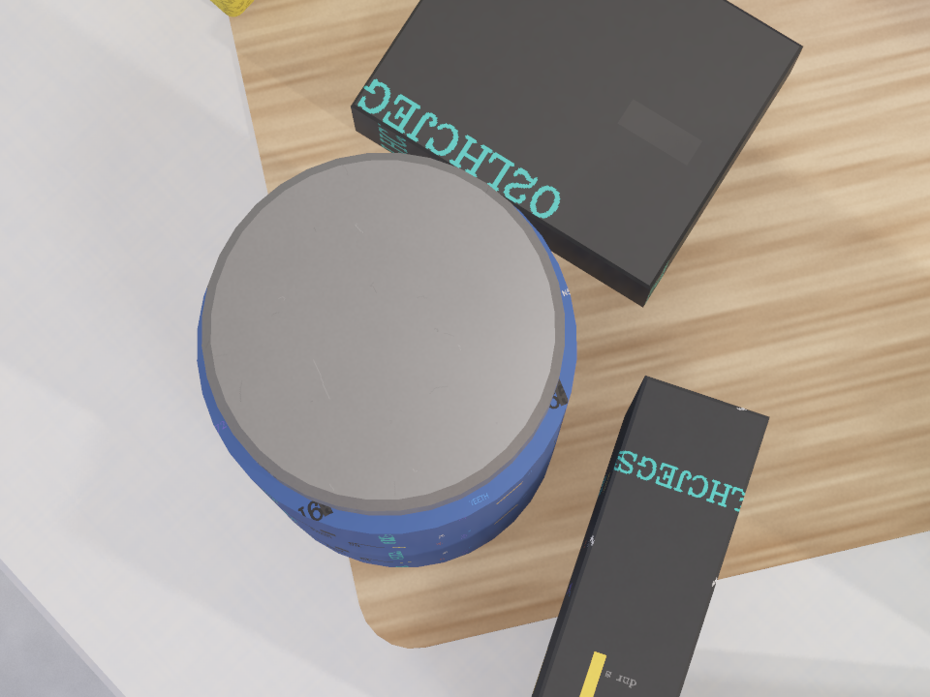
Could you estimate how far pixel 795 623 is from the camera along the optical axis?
0.584 metres

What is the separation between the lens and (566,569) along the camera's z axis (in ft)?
1.921

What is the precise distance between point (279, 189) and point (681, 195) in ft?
0.476

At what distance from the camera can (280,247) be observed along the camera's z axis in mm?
456

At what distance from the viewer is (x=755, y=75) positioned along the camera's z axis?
0.577 m

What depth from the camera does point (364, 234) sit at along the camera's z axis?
45.6 cm

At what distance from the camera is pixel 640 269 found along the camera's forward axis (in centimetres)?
57.0

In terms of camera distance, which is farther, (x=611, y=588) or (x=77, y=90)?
(x=77, y=90)

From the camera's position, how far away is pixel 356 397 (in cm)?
45.1

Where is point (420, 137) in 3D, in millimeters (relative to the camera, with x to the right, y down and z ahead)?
(-11, -52, 575)

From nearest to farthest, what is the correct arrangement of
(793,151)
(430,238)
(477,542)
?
(430,238) < (477,542) < (793,151)

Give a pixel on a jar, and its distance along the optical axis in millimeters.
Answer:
[389, 356], 452 millimeters

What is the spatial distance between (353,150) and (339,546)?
11.5 cm

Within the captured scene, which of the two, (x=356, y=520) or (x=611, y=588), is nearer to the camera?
(x=356, y=520)

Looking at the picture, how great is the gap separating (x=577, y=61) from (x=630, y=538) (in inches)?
5.17

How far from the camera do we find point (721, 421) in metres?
0.515

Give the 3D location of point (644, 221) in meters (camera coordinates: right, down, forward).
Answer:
(0.044, -0.031, 0.572)

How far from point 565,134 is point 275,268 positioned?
0.460 ft
